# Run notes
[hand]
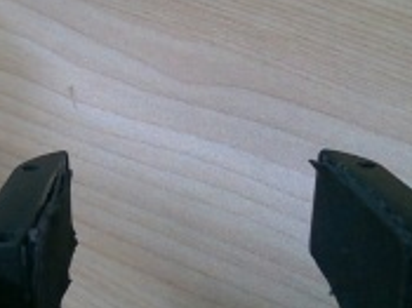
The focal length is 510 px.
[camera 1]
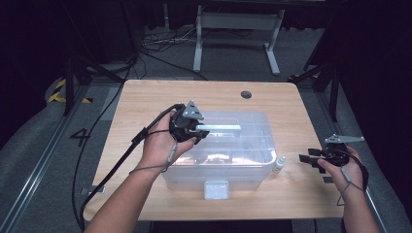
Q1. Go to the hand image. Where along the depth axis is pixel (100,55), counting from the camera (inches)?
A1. 7.4

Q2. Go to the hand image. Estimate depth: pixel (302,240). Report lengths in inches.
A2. 6.0

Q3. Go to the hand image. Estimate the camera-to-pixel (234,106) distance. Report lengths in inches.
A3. 6.8

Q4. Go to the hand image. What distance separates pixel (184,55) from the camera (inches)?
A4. 7.3

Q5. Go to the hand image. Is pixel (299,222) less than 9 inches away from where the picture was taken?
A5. yes

